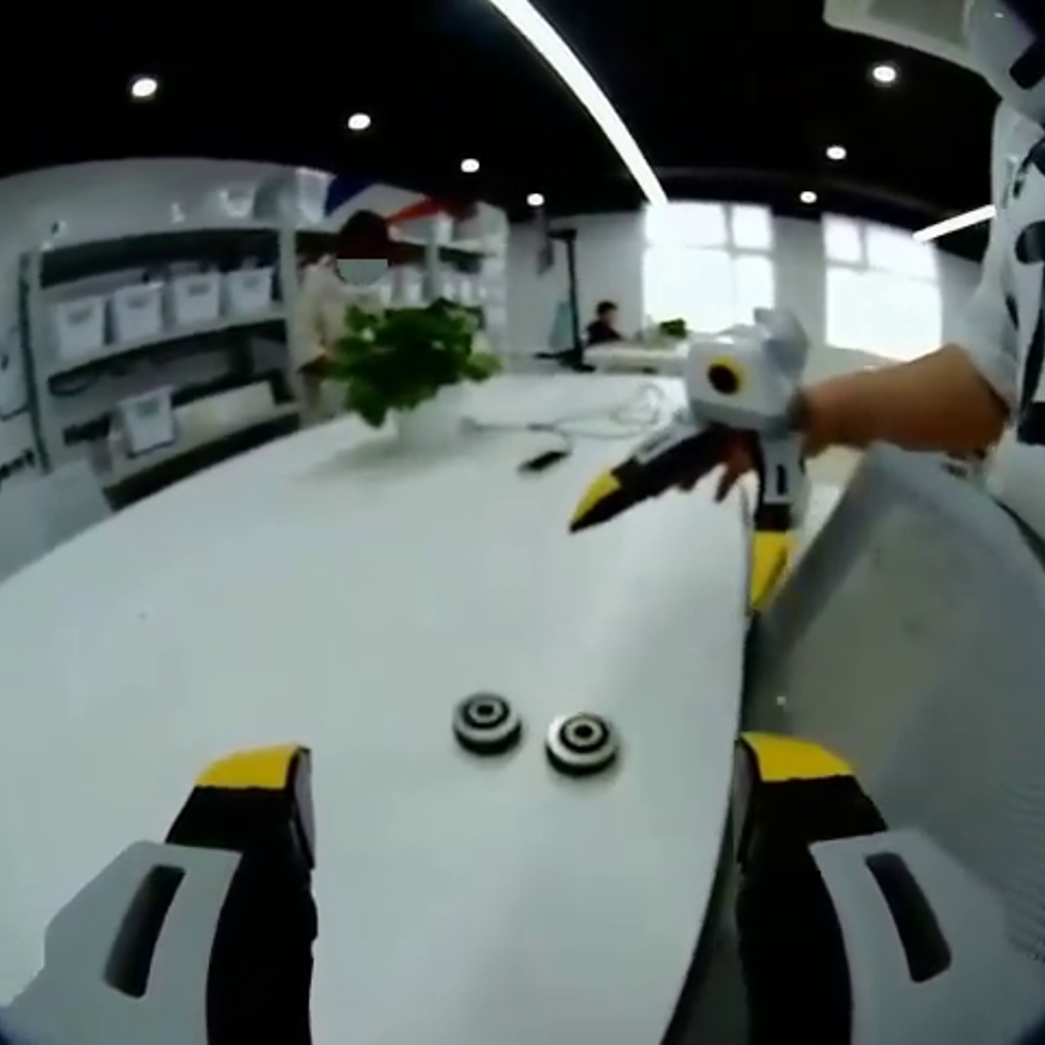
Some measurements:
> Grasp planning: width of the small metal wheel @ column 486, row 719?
Close to 1.6 inches.
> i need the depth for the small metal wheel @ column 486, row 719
I'd estimate 10.6 inches.
